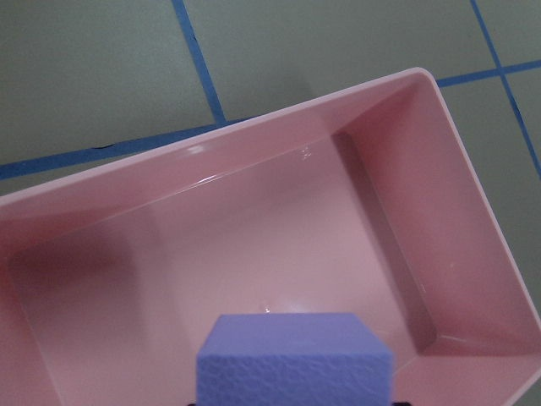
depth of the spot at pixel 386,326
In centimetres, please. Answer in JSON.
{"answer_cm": 35.7}
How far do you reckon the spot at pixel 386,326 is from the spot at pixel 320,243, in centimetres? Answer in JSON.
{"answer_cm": 9.9}
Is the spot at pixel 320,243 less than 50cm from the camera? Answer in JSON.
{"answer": true}
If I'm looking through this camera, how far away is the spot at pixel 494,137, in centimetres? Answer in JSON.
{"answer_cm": 46.3}
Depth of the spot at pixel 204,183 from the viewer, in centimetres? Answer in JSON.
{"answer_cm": 31.6}
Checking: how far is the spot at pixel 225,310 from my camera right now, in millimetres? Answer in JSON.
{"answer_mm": 305}
